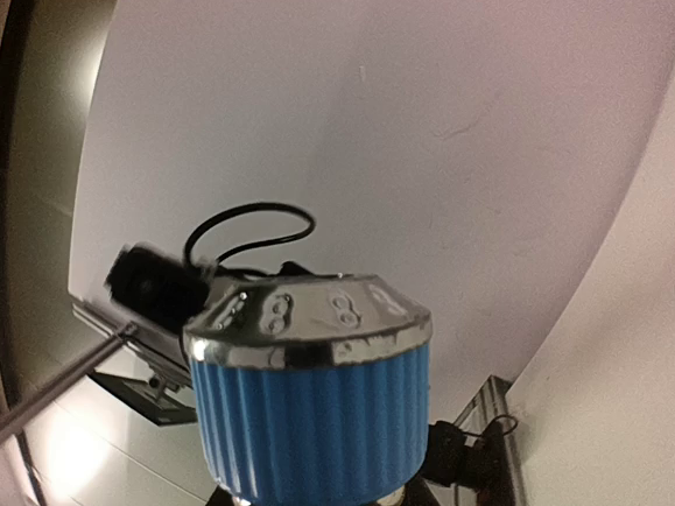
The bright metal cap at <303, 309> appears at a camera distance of 6 centimeters.
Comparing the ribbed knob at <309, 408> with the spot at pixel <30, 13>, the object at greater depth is the spot at pixel <30, 13>.
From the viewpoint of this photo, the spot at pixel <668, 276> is 37 centimeters away.
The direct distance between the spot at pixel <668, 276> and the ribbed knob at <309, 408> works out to 52 centimeters.
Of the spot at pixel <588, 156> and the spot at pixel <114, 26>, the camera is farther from the spot at pixel <114, 26>.
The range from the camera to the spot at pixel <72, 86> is 108 centimeters.
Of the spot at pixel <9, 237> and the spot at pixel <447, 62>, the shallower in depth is the spot at pixel <447, 62>.
